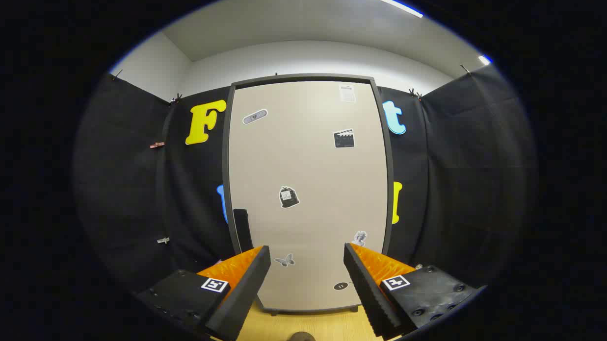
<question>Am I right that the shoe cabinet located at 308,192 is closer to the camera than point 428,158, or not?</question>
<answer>yep</answer>
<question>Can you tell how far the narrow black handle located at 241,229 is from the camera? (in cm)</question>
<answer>32.9 cm</answer>
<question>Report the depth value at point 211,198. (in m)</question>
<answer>0.805 m</answer>
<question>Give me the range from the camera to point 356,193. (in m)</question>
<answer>0.328 m</answer>
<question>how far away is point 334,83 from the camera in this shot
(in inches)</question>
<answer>13.6 in</answer>
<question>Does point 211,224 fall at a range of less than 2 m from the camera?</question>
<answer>yep</answer>
